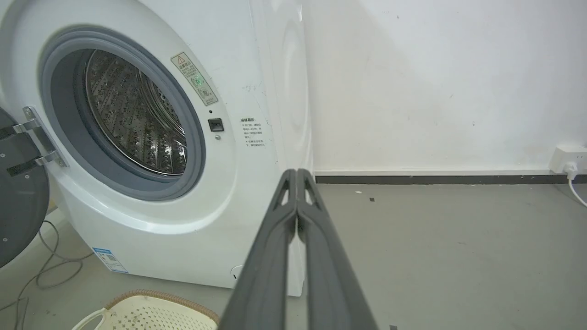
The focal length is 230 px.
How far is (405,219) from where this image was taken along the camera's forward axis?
0.773 m

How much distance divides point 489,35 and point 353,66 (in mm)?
394

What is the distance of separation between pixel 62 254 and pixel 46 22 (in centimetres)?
89.0

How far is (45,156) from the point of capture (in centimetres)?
45.8

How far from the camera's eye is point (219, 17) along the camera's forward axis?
27.0cm

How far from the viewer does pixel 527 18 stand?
0.592 meters

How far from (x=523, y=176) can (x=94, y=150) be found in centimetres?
136.0

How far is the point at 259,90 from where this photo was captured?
307 millimetres

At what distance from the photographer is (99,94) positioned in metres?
0.531

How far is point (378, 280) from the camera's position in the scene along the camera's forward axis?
60.4cm

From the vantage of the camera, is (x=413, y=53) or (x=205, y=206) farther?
(x=413, y=53)

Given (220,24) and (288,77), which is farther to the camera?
(288,77)

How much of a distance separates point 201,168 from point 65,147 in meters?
0.316

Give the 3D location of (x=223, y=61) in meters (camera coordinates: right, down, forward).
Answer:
(-0.090, -0.134, 0.296)

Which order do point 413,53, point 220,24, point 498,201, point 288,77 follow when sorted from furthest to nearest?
point 498,201
point 413,53
point 288,77
point 220,24

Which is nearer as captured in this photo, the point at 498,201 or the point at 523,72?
the point at 523,72

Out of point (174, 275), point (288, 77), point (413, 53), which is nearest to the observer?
point (288, 77)

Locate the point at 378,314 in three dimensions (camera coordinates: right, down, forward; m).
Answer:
(0.204, 0.354, 0.519)

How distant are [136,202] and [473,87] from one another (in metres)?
1.019

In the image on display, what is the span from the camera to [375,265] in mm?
643

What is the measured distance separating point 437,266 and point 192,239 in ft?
2.130

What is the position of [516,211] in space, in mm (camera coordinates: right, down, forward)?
(758, 162, 730)

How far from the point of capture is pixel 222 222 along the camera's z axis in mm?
458
